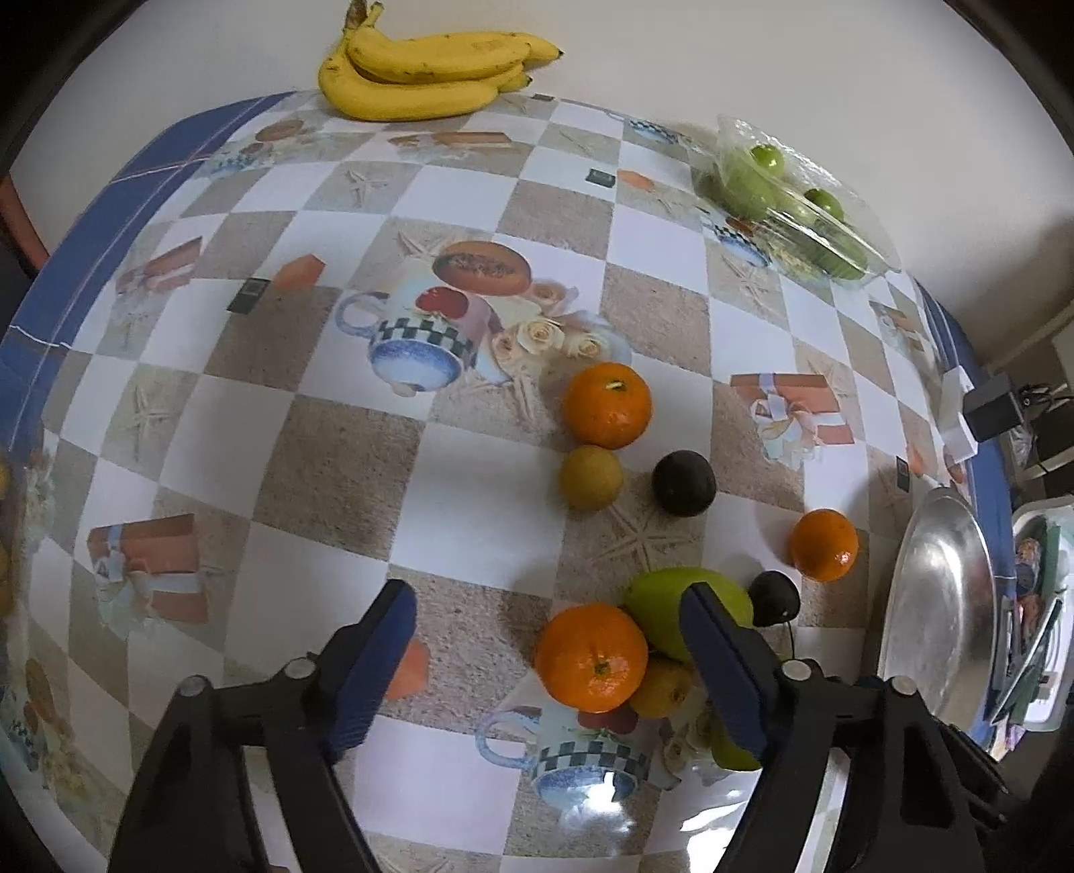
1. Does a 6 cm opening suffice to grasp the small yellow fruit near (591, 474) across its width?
Yes.
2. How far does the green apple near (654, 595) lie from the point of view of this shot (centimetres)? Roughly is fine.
14 cm.
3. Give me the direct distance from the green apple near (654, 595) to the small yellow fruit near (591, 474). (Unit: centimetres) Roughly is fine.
5 cm.
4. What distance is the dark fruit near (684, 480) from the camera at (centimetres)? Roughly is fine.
16 cm.
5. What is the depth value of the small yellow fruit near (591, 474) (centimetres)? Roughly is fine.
16 cm.
